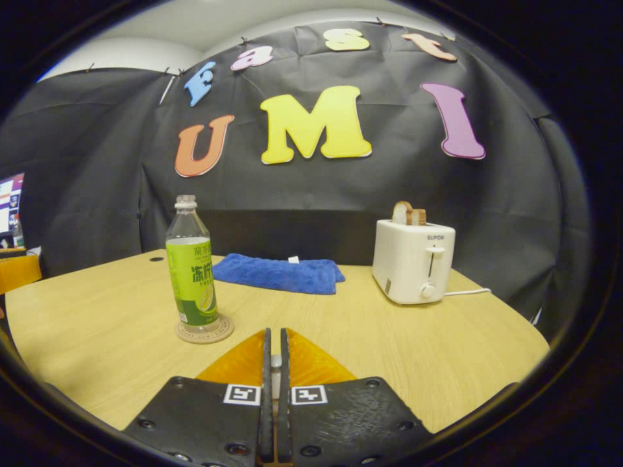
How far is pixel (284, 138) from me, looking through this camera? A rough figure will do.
About 67 centimetres.
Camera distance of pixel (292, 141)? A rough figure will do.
Close to 67 centimetres.
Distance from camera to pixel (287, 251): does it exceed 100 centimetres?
no
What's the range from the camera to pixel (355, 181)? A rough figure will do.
61 centimetres.
